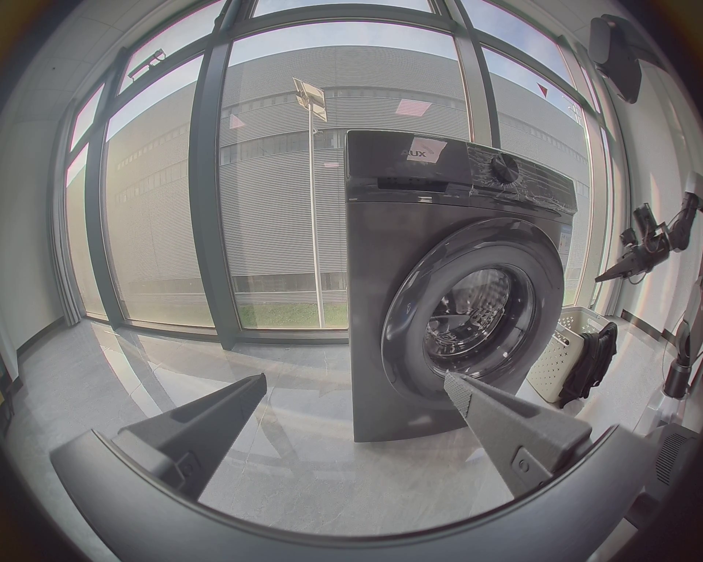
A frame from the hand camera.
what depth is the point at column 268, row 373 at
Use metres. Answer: 0.85 metres
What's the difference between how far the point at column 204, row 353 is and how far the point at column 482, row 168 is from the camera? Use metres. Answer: 0.68 metres
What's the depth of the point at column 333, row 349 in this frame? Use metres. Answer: 1.03 metres
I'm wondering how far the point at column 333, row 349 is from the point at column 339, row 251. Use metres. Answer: 0.54 metres
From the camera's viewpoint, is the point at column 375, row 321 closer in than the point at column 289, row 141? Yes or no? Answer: yes
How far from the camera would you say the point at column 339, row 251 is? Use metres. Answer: 0.98 metres
